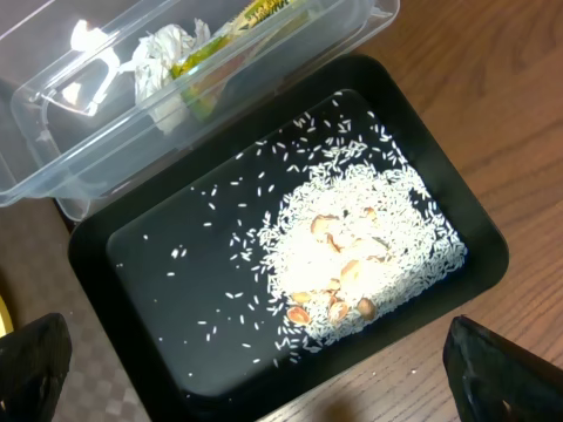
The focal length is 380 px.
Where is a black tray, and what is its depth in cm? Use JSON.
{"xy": [150, 305], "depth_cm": 31.3}
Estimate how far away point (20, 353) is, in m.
0.077
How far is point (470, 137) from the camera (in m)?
0.291
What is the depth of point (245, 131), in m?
0.307
